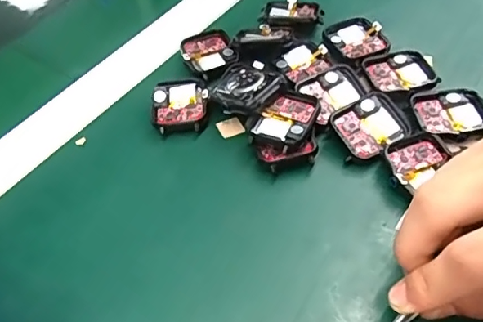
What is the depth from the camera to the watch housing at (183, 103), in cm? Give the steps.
Opposite edges: (180, 80), (180, 131)
Physical size parallel to the image plane ≈ 3.4 cm
Apparent size = 131 - 80 = 51 px
Focal length ≈ 490 px
Distance from the camera = focal length × physical size / apparent size = 490 × 3.4 / 51 = 32.7 cm
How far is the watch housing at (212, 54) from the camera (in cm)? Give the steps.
Opposite edges: (184, 63), (230, 39)
Physical size parallel to the image plane ≈ 3.8 cm
Apparent size = √((230 - 184)² + (63 - 39)²) = 52 px
Distance from the camera = focal length × physical size / apparent size = 490 × 3.8 / 52 = 35.8 cm
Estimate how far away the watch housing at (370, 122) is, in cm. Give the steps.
Opposite edges: (345, 160), (410, 124)
Physical size parallel to the image plane ≈ 4.5 cm
Apparent size = √((410 - 345)² + (160 - 124)²) = 74 px
Distance from the camera = focal length × physical size / apparent size = 490 × 4.5 / 74 = 29.8 cm
